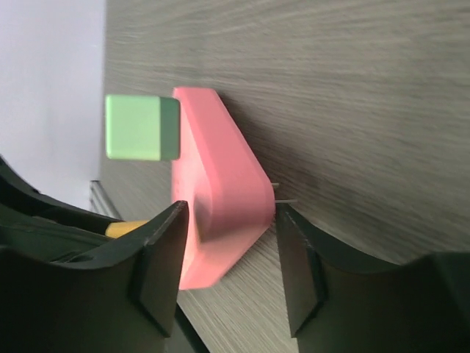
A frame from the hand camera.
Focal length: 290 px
Prompt: Which one, the pink adapter or the green plug, is not the leftmost of the two?
(a) the green plug
(b) the pink adapter
Response: b

Prompt: Would the green plug survive a crop that discards the left half of the image?
(a) yes
(b) no
Response: b

